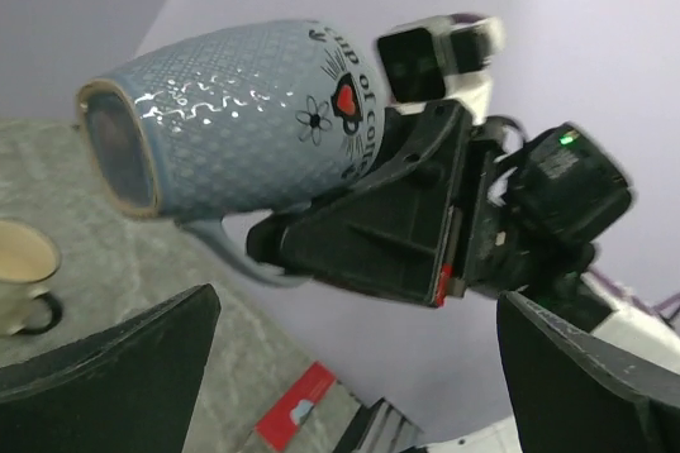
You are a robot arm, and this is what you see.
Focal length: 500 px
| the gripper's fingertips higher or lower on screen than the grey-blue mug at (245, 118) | lower |
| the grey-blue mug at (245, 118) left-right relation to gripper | left |
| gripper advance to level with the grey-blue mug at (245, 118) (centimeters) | 4 |
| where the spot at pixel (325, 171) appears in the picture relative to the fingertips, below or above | above |
